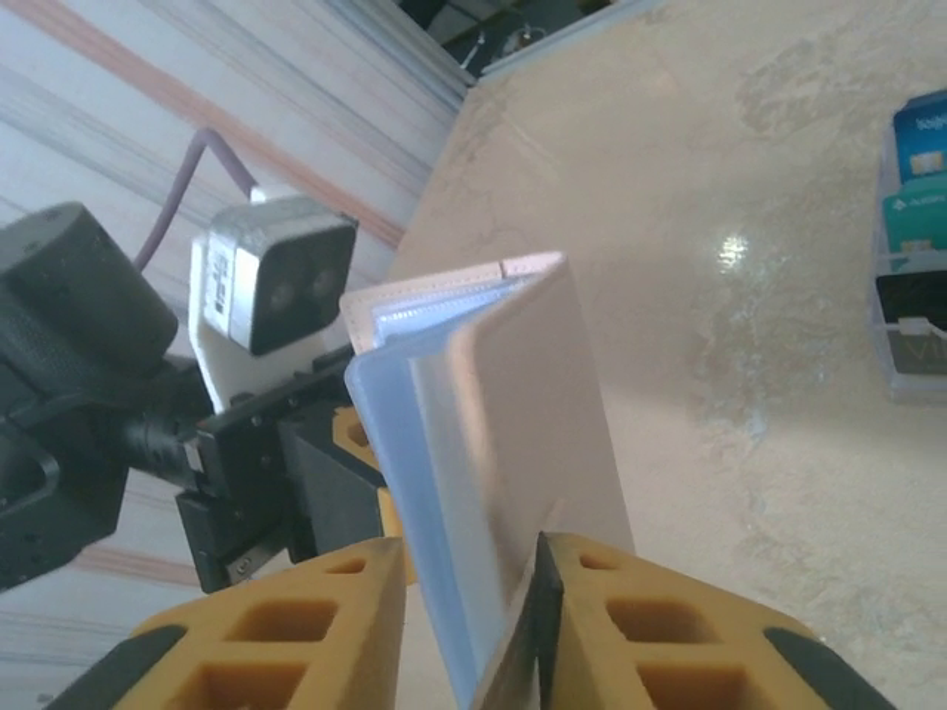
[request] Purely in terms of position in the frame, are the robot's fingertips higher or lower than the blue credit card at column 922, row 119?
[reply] lower
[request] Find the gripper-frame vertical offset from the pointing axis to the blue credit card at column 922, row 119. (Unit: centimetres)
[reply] up by 4.9
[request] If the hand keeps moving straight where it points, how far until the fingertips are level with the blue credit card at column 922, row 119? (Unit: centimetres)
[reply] 21.0
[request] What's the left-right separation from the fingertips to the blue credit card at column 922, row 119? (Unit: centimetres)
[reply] right by 19.8
